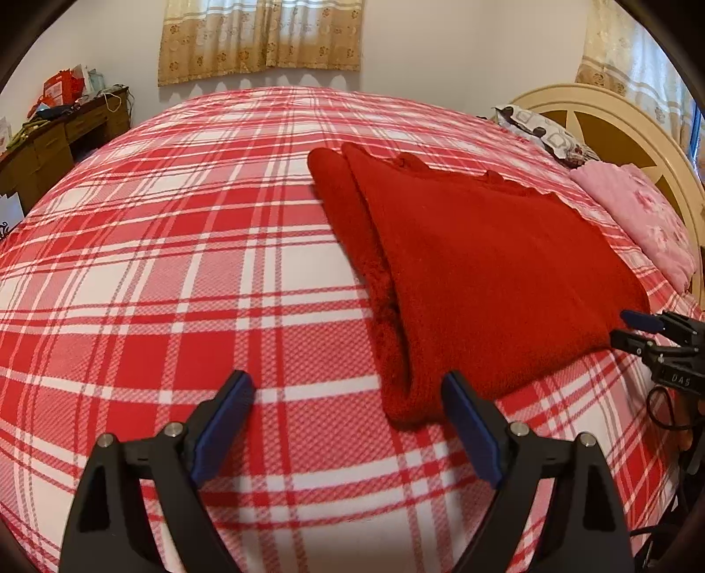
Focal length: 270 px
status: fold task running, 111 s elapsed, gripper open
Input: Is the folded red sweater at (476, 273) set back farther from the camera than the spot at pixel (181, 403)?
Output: Yes
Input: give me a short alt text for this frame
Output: A folded piece of fabric lies on a bed in a bedroom, with gripper fingers in the foreground.
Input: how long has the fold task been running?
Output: 111 s
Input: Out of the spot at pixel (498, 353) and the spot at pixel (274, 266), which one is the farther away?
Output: The spot at pixel (274, 266)
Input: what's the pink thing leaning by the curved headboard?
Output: It's a pink patterned pillow.
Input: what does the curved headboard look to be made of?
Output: It looks like wood, possibly painted or veneered.
